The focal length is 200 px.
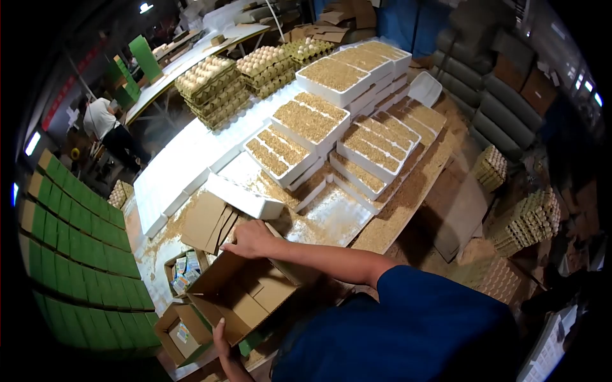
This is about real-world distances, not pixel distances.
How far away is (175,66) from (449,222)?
347.6cm

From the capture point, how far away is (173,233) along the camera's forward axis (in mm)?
778

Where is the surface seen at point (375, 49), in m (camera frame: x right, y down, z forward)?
(0.280, -0.645, 0.707)

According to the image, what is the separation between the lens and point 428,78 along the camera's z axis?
1.622 metres

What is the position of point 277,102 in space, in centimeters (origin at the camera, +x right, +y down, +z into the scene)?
(-20.9, -49.5, 103.0)

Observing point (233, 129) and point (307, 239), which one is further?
point (233, 129)

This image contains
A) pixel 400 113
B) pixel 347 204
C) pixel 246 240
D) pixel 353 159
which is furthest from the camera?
pixel 400 113

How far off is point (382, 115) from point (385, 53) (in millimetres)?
303

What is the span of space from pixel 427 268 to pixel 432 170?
0.841 meters

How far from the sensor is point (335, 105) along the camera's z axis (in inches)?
25.50

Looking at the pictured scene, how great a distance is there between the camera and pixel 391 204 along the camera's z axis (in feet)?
2.587

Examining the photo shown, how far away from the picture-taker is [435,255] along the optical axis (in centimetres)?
123.5

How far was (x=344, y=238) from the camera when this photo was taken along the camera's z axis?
73.5 cm

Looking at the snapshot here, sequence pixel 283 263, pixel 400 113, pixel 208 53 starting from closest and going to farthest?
pixel 283 263 → pixel 400 113 → pixel 208 53

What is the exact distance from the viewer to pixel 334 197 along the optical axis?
81.3 centimetres

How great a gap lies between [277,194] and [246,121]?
49.9 centimetres

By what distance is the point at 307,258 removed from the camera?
1.267 ft

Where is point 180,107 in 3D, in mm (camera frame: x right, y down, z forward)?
(-1978, -1199, 2196)

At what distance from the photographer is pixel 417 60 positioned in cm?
186.5

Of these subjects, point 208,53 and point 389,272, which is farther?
point 208,53

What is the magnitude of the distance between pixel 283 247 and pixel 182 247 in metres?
0.675

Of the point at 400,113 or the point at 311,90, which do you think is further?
the point at 400,113

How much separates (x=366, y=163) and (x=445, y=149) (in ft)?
1.888
